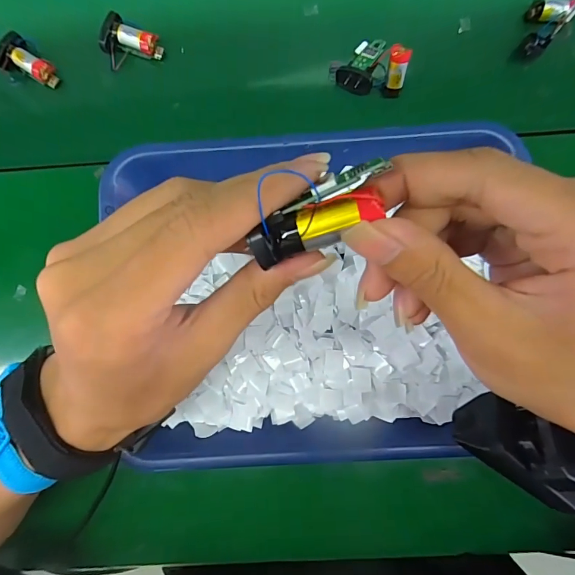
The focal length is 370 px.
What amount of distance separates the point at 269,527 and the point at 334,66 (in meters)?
0.41

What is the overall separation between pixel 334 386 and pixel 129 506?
0.19 meters

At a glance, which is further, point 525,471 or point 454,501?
point 454,501

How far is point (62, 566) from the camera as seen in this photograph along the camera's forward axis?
0.28m

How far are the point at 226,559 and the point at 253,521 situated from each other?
34 mm

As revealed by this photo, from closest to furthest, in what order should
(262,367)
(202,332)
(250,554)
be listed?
(202,332) < (262,367) < (250,554)

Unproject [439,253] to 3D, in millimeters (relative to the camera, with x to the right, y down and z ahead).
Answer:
(49, -11, 119)

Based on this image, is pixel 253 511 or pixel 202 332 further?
pixel 253 511

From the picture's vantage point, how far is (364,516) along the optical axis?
0.33 metres

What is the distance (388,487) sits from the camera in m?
0.33

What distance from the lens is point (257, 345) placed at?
0.966 feet

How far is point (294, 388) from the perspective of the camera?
29.6cm

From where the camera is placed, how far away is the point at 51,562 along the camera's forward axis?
11.00 inches

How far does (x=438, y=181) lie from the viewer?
11.6cm

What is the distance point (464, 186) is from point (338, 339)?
20.4 centimetres

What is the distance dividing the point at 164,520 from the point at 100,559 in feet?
0.17

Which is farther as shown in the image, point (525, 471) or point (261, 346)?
point (261, 346)

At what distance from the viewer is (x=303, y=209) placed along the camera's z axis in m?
0.12

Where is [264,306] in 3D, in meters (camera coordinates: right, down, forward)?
(-0.009, 0.007, 0.142)

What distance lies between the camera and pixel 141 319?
0.11 metres

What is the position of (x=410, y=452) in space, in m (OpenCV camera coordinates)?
(0.096, 0.128, 0.291)

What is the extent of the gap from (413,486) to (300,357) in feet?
0.50

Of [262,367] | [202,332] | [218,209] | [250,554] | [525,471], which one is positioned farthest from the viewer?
[250,554]
